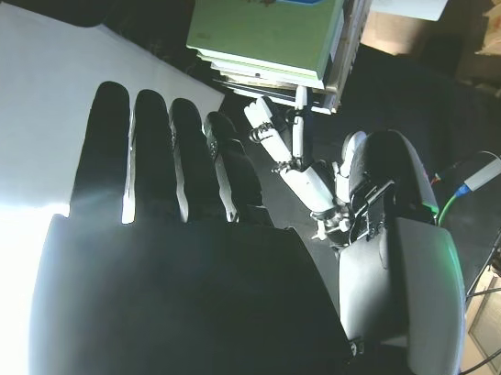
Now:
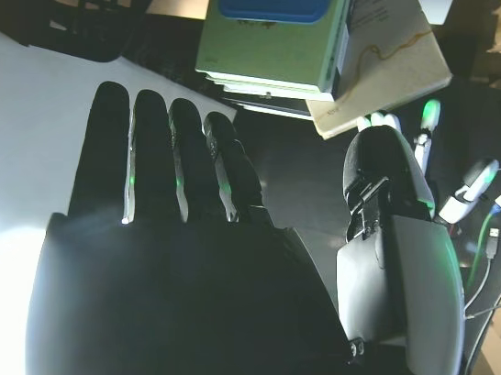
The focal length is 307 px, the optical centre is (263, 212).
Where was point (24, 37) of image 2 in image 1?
out of view
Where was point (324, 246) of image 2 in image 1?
[306, 238]
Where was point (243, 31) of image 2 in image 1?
[239, 8]
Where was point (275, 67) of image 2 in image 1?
[272, 48]
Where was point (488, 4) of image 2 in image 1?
[479, 6]
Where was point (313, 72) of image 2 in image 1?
[312, 57]
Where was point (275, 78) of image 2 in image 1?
[270, 60]
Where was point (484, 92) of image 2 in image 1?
[470, 93]
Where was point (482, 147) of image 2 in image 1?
[465, 147]
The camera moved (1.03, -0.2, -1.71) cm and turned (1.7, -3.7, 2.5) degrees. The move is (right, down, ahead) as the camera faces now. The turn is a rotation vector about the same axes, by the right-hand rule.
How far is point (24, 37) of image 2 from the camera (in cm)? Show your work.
Same point in image 1: out of view, so can't triangulate
Estimated depth ≈ 29.5 cm
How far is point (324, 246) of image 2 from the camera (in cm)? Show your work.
Same point in image 1: (306, 238)
Lens distortion: small
Corrected for the turn = (306, 238) rotated by (-1.7, 3.7, -2.5) degrees = (328, 245)
Disparity in x = 328 - 324 = 4 px, too small to triangulate
Estimated depth ≈ 96.7 cm
